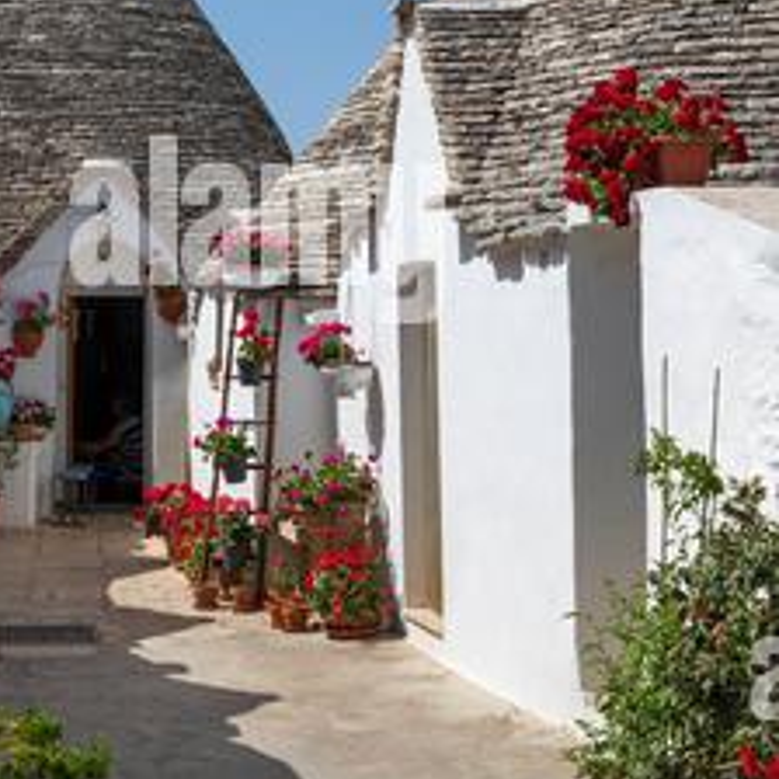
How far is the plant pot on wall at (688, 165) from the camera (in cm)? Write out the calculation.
Opposite edges: (657, 162), (712, 162)
Physical span ~ 24.9 cm
Apparent span = 712 - 657 = 55 px
Focal length ~ 1750 px
Distance = focal length * physical span / apparent span = 1750 * 24.9 / 55 = 792.3 cm
